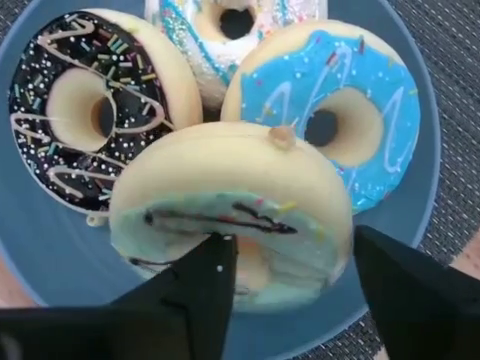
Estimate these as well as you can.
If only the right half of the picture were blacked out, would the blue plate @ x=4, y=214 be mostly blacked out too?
No
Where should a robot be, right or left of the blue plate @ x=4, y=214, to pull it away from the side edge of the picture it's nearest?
Right
